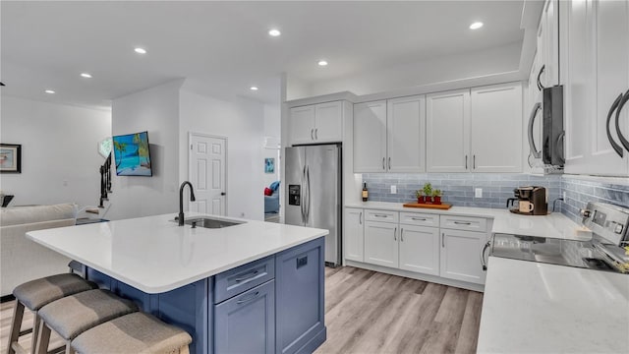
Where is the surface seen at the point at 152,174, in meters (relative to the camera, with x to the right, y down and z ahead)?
(-2.85, -0.04, 5.33)

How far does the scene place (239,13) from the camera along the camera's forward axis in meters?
2.84

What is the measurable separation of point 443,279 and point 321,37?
3048mm

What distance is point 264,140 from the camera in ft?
27.7

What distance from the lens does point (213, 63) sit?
4.14m

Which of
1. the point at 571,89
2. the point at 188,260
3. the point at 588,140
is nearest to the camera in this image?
the point at 588,140

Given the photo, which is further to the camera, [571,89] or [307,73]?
[307,73]

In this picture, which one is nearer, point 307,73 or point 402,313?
point 402,313

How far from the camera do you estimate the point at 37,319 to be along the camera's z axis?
185 centimetres

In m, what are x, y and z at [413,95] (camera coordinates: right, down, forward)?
(1.25, -1.03, 3.82)

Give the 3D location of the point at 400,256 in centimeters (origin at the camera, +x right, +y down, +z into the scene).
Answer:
(105, 96, 367)

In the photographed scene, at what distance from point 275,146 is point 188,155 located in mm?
4079

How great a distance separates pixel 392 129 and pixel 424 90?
0.59 metres

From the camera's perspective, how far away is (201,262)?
4.98 ft

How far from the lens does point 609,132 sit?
70cm

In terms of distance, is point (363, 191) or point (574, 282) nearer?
point (574, 282)

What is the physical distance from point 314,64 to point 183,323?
3511mm

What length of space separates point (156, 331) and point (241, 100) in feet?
17.2

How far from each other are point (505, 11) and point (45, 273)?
5243mm

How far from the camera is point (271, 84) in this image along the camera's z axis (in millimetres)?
5062

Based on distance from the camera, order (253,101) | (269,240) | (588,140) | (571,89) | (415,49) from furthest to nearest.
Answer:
(253,101) > (415,49) > (269,240) > (571,89) > (588,140)

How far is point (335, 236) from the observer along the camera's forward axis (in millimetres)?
4039

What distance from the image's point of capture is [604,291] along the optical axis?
1.06 m
